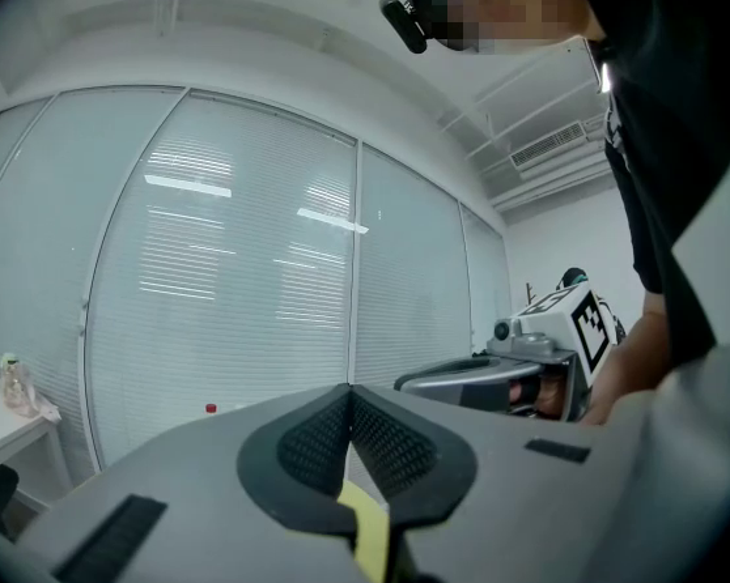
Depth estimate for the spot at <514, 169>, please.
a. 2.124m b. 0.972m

a. 2.124m

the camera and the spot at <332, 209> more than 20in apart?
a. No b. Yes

b. Yes

